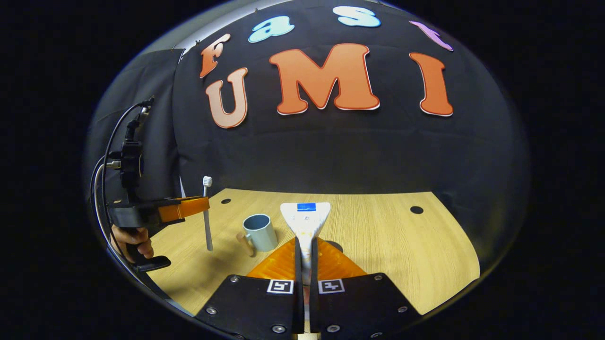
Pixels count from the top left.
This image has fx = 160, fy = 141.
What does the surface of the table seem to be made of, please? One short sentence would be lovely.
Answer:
The table surface seems to be made of wood or a wood-look laminate.
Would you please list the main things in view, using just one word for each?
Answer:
Mug, toothbrush, tube, table, letters, grippers, hand, backdrop
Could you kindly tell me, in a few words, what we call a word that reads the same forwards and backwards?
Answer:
It's called a palindrome.
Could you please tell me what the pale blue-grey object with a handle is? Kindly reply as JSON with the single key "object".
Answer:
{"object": "mug"}
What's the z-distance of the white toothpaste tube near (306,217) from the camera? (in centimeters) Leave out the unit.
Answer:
15.0
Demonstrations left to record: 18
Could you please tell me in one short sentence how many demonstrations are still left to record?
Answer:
There are 18 demonstrations left to record.
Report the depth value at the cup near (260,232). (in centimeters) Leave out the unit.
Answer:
30.9
